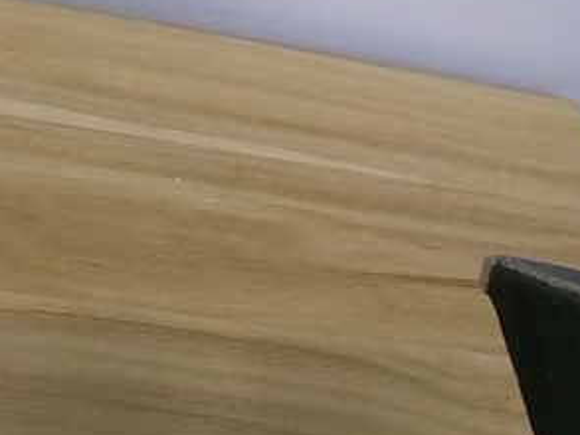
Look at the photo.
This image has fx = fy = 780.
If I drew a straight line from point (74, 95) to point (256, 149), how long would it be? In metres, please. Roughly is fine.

0.06 m

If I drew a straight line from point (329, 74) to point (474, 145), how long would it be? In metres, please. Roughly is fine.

0.06 m

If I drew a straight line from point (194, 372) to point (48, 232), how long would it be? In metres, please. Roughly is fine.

0.06 m

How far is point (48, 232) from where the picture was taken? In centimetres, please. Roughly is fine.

21 cm

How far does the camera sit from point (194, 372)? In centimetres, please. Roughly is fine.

20 cm

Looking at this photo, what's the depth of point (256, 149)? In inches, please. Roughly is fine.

10 in

